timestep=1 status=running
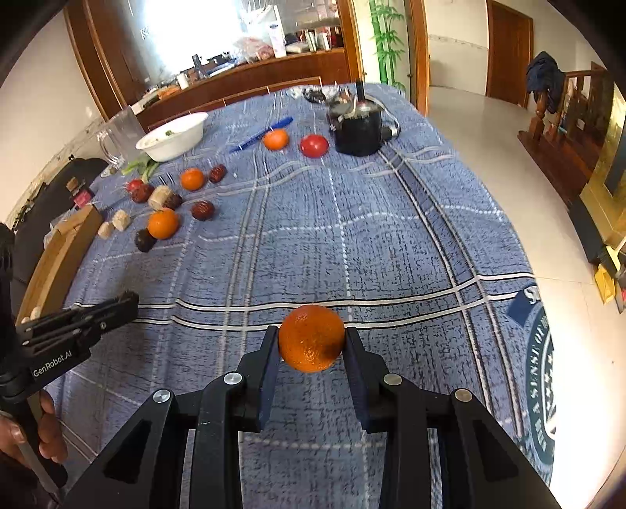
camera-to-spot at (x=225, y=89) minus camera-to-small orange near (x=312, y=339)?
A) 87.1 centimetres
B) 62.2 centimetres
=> B
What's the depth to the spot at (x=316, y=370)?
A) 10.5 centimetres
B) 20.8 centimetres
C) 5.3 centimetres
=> A
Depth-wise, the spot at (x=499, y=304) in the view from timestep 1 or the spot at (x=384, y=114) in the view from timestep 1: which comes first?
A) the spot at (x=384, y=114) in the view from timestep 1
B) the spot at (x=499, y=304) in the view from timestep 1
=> B
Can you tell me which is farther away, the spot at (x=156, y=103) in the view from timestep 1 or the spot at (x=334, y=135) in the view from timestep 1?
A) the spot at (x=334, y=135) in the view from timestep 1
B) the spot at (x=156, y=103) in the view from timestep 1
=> B
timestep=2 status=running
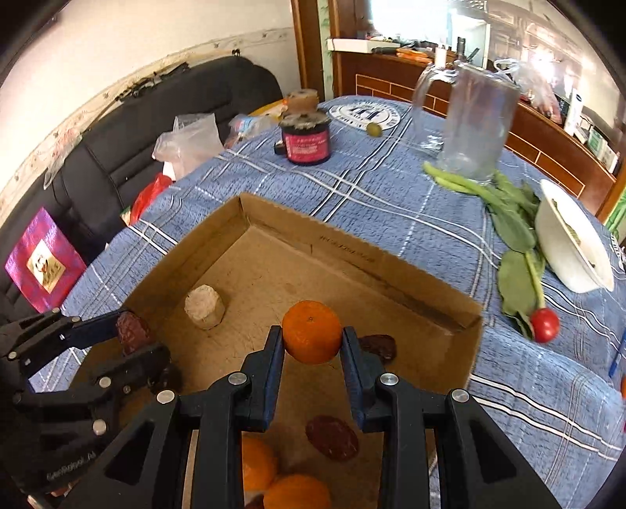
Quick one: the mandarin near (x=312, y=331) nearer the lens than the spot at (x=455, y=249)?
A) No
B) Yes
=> B
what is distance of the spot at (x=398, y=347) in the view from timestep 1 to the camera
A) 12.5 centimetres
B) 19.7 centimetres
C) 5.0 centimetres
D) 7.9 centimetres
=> A
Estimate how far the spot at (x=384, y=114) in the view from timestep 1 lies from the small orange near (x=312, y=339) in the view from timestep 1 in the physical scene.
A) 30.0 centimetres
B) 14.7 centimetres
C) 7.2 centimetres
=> A
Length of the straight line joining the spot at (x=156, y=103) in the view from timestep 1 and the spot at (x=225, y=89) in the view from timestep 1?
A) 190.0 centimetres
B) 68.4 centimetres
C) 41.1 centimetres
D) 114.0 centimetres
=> C
